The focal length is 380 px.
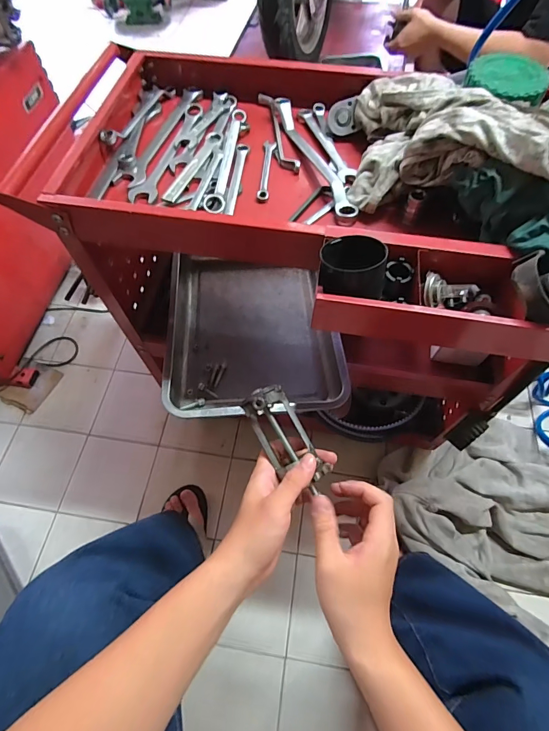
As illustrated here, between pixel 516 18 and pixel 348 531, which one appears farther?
pixel 516 18

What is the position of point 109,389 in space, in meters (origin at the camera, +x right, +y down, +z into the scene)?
(-0.465, 0.067, 1.070)

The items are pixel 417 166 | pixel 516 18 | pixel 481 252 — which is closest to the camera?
pixel 481 252

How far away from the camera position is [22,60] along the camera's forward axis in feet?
3.088

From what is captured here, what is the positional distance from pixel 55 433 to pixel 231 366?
2.109 feet

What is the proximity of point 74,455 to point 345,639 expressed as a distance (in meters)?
0.877

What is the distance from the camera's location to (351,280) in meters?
0.382

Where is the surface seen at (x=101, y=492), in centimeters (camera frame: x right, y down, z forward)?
(-43.2, 31.7, 94.8)

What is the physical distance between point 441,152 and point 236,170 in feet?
0.842

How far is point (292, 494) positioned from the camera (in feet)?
1.184

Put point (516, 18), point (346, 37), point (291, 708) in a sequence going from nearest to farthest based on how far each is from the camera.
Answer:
point (291, 708), point (516, 18), point (346, 37)

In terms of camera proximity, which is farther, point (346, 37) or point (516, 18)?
point (346, 37)

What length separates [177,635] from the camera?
32.1cm

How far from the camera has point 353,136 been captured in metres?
0.553

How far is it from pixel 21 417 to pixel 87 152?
795 mm

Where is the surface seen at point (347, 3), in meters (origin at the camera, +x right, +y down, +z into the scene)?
(0.267, -1.329, 1.395)

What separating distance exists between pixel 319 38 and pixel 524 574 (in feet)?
5.043

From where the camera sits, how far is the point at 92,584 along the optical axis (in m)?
0.399

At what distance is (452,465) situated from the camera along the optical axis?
93.5 centimetres

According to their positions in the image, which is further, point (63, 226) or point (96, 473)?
point (96, 473)

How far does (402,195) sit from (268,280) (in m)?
0.338

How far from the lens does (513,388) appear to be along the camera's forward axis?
615mm

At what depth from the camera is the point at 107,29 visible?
6.208 feet
